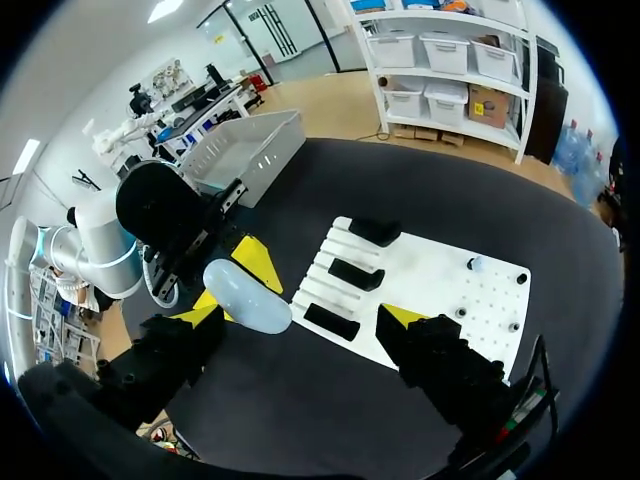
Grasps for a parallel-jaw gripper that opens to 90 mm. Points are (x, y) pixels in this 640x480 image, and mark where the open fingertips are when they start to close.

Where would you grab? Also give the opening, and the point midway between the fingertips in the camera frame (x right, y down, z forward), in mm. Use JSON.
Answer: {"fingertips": [[326, 339], [343, 307]], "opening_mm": 43, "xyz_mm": [31, 102, 223]}

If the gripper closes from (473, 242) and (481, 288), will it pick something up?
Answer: Yes

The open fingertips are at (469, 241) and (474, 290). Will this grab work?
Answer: Yes

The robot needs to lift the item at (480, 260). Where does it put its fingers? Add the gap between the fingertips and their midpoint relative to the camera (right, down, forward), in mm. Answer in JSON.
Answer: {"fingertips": [[474, 250], [476, 280]], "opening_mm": 38, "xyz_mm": [198, 37, 190]}

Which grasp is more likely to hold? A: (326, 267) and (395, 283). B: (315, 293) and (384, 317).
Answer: A

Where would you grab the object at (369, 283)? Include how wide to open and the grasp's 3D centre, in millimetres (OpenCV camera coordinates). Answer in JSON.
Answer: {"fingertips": [[350, 295], [364, 263]], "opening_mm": 43, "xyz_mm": [58, 53, 238]}

